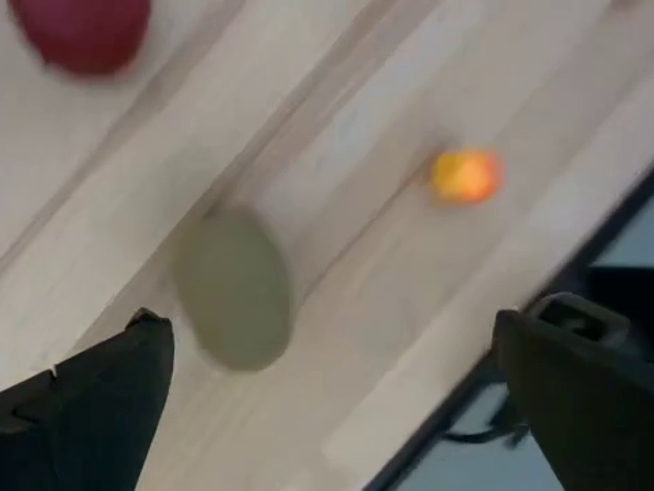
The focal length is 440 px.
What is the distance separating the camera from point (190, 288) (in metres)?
0.167

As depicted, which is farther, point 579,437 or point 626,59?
point 626,59

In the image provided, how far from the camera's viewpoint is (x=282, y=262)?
0.214m

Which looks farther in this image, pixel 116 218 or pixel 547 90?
pixel 547 90

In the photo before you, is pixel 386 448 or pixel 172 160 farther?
pixel 386 448

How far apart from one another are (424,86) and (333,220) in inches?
3.06

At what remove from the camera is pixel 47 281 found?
18.2cm

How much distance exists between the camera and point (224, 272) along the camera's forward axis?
16.5 cm

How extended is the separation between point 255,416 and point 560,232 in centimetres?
20.0

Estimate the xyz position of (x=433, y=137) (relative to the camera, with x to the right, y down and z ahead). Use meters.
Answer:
(0.053, -0.054, 0.225)

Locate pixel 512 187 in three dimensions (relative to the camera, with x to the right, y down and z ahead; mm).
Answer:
(100, -31, 246)

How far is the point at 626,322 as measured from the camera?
0.227 metres

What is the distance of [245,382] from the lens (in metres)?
0.222

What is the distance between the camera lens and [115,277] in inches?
7.50

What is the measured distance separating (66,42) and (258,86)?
0.078m

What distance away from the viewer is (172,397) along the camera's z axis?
0.695 ft

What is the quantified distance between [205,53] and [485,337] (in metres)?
0.213

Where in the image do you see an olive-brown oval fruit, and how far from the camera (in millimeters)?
(232, 288), 166 millimeters
